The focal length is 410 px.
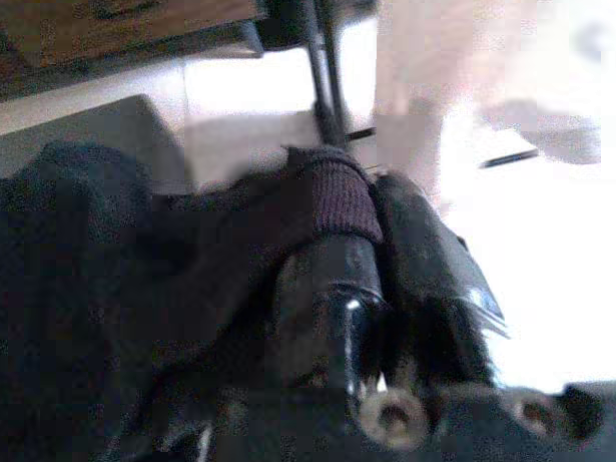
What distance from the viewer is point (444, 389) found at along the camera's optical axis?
66 mm

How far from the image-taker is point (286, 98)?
3.218 feet

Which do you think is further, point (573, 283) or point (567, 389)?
point (573, 283)

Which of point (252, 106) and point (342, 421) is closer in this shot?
point (342, 421)

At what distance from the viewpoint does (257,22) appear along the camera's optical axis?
37.51 inches

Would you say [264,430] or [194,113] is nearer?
[264,430]

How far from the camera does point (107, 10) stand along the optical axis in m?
0.847

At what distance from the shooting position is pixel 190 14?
87.4 centimetres

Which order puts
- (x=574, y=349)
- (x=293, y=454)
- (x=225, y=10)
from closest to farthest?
1. (x=293, y=454)
2. (x=574, y=349)
3. (x=225, y=10)

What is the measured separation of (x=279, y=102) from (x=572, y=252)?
2.288 ft

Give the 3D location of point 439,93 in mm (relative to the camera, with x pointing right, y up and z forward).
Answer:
(143, 149, 434)

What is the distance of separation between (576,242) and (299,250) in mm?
837

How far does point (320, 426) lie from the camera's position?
2.24 inches

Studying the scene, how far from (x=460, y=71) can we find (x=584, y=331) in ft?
1.725

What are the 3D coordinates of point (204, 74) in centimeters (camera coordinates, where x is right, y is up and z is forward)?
(-27.1, 41.1, 105.7)

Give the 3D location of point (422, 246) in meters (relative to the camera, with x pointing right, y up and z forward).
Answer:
(0.019, -0.002, 0.066)

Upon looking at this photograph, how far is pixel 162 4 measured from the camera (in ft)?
2.799

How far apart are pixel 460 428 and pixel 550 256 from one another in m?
0.795

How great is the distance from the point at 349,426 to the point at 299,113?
945 millimetres

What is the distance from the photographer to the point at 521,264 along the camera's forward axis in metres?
0.729

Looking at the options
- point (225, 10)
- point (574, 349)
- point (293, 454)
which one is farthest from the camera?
point (225, 10)

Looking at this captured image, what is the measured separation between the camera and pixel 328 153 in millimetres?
82
